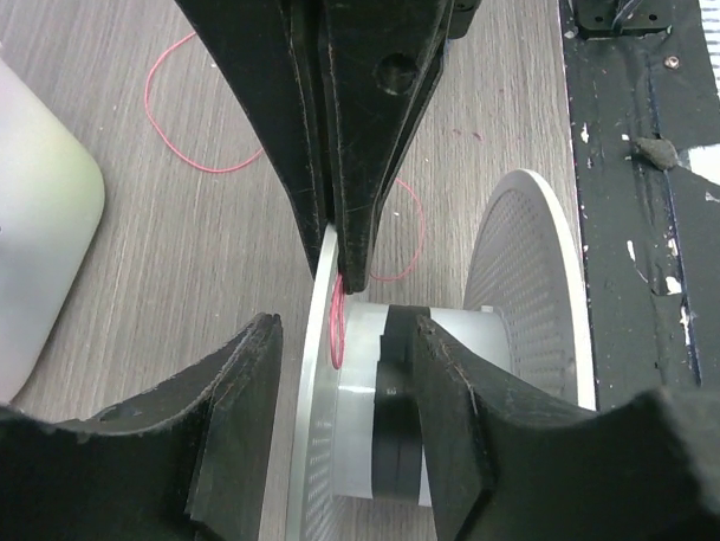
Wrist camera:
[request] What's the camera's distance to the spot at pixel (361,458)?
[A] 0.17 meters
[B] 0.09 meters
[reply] A
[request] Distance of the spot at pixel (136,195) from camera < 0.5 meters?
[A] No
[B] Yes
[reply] B
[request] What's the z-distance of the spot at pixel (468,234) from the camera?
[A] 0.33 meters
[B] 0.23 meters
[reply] A
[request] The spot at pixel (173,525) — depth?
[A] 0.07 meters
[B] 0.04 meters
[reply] A
